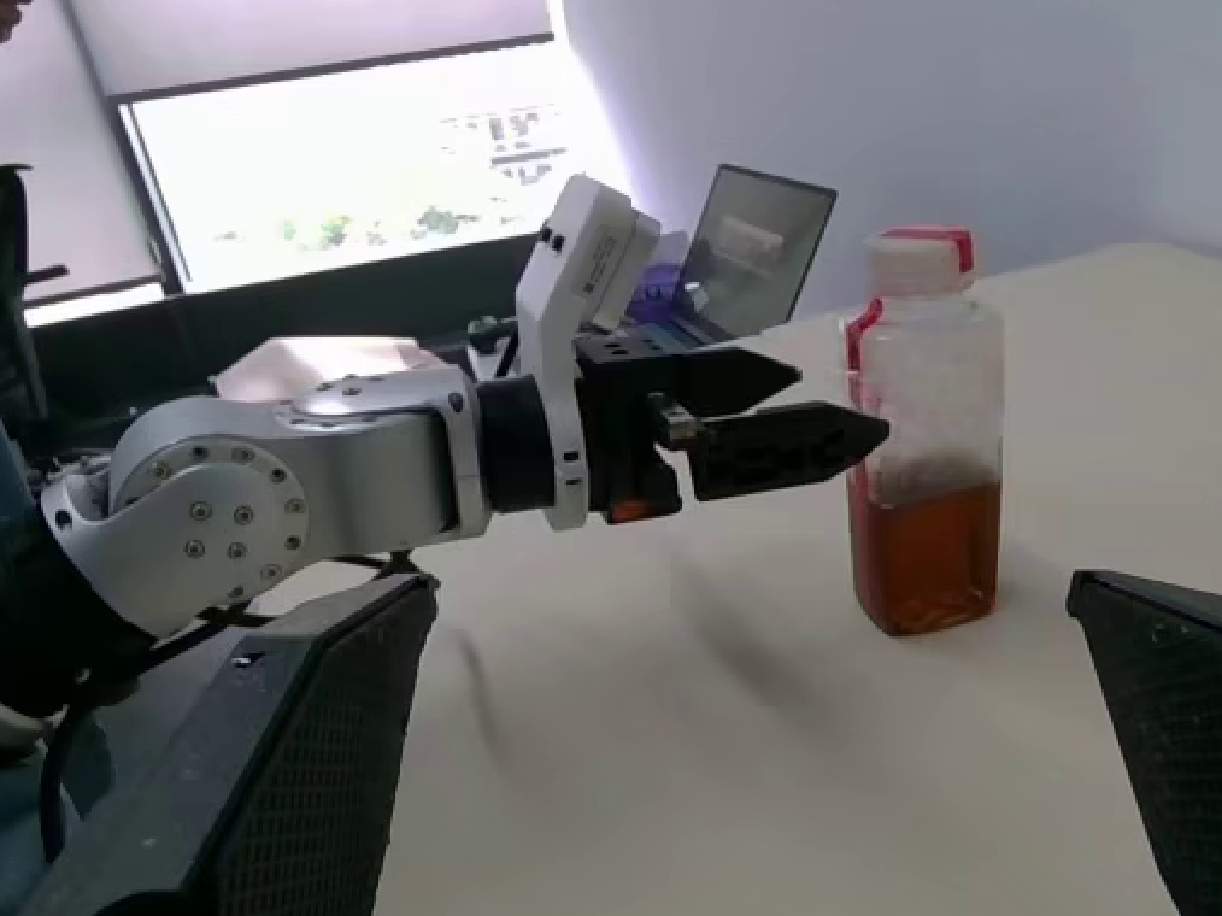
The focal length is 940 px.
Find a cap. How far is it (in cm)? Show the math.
Location: (914, 261)
Endpoints: (871, 263), (975, 259)
Apparent span = sqrt((975 - 871)**2 + (263 - 259)**2) = 104 px
Physical span ~ 3.9 cm
Depth = focal length * physical span / apparent span = 940 * 3.9 / 104 = 35.2 cm
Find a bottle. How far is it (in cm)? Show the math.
Location: (924, 350)
Endpoints: (925, 227), (925, 632)
Apparent span = 632 - 227 = 405 px
Physical span ~ 16.2 cm
Depth = focal length * physical span / apparent span = 940 * 16.2 / 405 = 37.6 cm
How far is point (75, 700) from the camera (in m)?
0.297
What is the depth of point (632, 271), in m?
0.323
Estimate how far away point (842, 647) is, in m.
0.389
